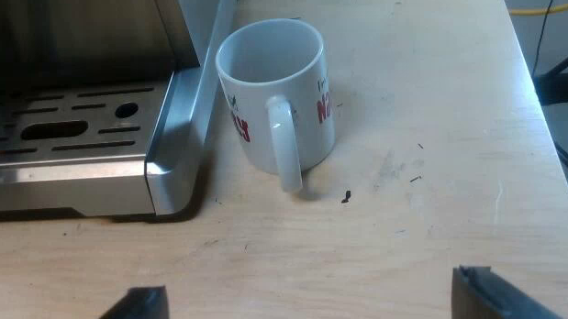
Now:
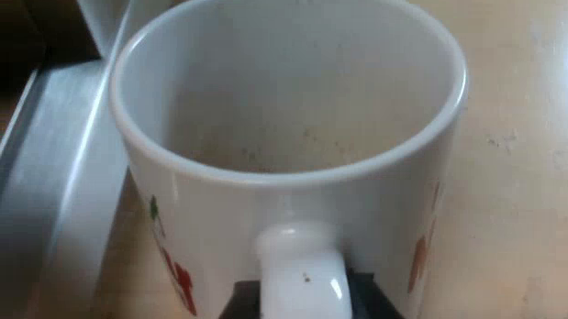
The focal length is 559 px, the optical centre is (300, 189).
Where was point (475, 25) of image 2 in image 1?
[384, 45]
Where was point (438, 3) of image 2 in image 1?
[367, 35]
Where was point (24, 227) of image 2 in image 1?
[178, 125]
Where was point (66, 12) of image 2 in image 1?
[187, 46]
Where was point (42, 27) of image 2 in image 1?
[177, 53]
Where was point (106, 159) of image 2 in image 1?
[204, 106]
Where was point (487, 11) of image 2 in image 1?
[392, 38]
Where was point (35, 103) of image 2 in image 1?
[175, 83]
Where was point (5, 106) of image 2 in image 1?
[164, 85]
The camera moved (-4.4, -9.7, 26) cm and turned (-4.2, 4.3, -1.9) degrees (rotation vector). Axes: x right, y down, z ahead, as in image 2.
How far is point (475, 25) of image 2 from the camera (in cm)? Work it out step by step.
In image 1: (384, 45)
Lens distortion: small
Without the rotation = (384, 45) rotated by (4.2, -4.3, 1.9) degrees = (348, 4)
Parallax in x = 348 − 475 = -127 px
Pixels from centre = 348 − 300 = 48 px
Depth = (focal length × move right − pixels from centre × move ahead) ÷ parallax = (559 × (-4.4) − 48 × 26) ÷ (-127) = (-2459.6 − 1248) ÷ (-127) = -3707.6 ÷ (-127) = 29.2 cm
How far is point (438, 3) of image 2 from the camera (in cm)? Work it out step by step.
In image 1: (367, 35)
Lens distortion: small
Without the rotation = (367, 35) rotated by (4.2, -4.3, 1.9) degrees = (332, -7)
Parallax in x = 332 − 438 = -106 px
Pixels from centre = 332 − 300 = 32 px
Depth = (focal length × move right − pixels from centre × move ahead) ÷ parallax = (559 × (-4.4) − 32 × 26) ÷ (-106) = (-2459.6 − 832) ÷ (-106) = -3291.6 ÷ (-106) = 31.1 cm
